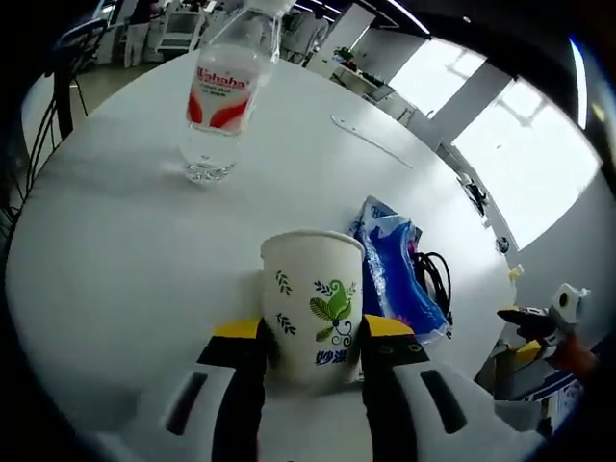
Along the optical axis, the point at [146, 247] is offset behind the point at [321, 337] by 1.1 in.
From the lens, the point at [479, 158] is about 73.8 in away.
The point at [419, 122] is at a depth of 56.3 in.
The point at [184, 120] and the point at [479, 158] are 117.9 in apart.
